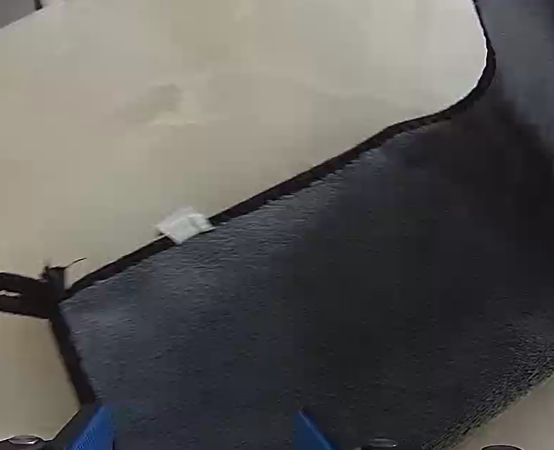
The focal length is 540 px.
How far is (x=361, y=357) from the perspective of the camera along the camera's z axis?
0.191 m

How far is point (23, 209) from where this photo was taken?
0.898 feet

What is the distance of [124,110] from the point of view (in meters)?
0.322

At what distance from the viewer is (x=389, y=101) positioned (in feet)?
0.989

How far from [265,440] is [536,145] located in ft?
0.605

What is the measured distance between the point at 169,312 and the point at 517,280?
141 mm

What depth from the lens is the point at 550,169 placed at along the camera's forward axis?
23.3cm

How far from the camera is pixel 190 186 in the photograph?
0.885 ft

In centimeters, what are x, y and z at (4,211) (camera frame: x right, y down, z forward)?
(-15.0, -1.0, 27.5)

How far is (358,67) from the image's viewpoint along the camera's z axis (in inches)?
12.85

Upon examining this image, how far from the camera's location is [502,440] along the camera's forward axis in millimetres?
171

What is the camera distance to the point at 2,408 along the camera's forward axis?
19.5cm

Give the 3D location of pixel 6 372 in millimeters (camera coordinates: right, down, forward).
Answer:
(-115, 62, 206)

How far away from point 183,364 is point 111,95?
0.210 meters

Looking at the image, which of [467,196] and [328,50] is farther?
[328,50]

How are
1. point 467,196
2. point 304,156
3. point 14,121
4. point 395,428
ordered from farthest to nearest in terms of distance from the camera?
1. point 14,121
2. point 304,156
3. point 467,196
4. point 395,428

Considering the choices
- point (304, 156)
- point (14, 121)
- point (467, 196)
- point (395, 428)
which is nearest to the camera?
point (395, 428)

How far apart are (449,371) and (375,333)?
3.1 centimetres

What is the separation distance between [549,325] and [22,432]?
0.698ft

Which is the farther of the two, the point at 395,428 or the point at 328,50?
the point at 328,50

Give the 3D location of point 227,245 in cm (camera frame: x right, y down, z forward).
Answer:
(-2.1, 0.8, 23.1)

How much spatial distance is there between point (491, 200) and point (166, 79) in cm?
21.4
